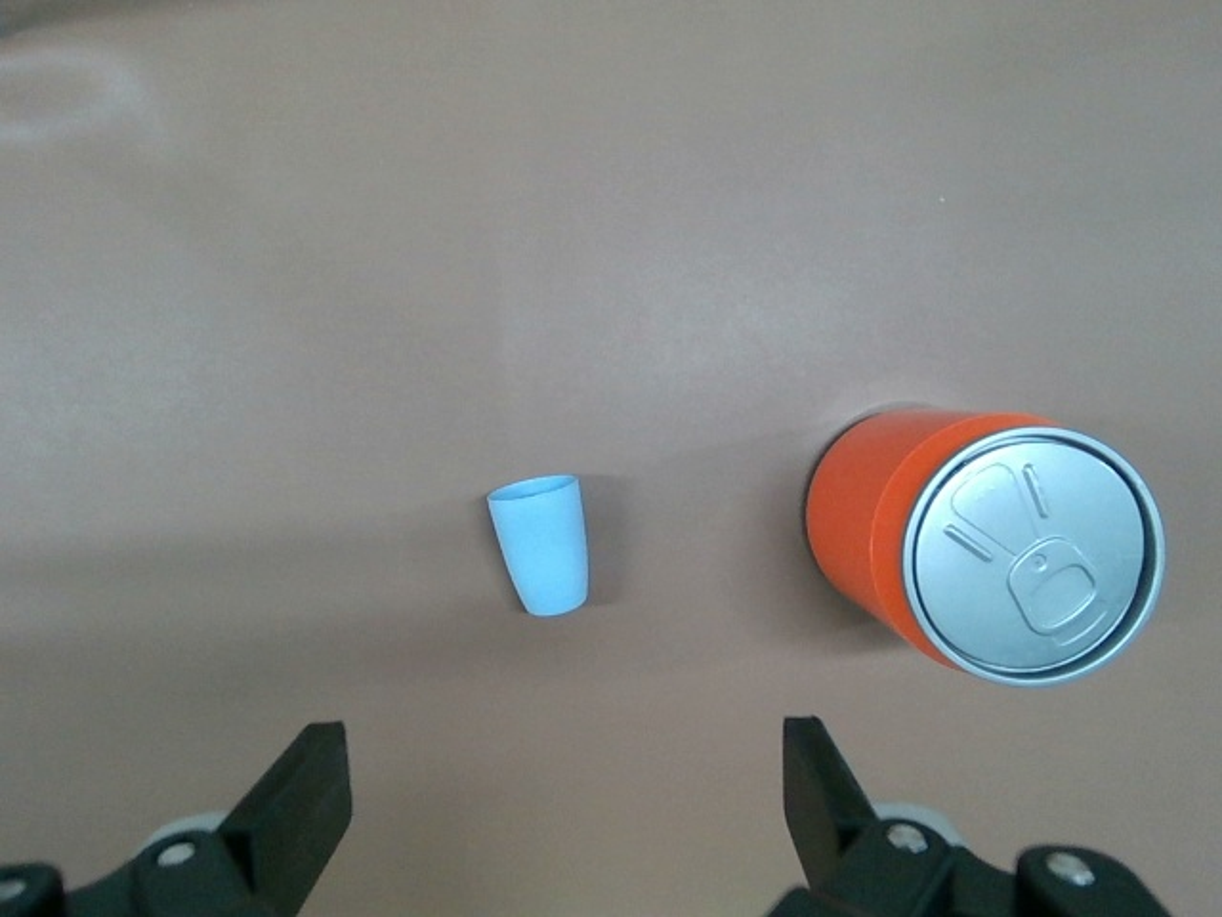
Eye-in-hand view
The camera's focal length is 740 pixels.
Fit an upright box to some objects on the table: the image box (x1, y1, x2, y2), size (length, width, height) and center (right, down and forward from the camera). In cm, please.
- orange can: [806, 409, 1165, 684]; [17.5, 15.8, 20.9]; [25.4, 4.8, 55.0] cm
- blue plastic cup: [487, 476, 588, 617]; [11.4, 7.5, 5.7]; [-5.6, 7.5, 63.3] cm

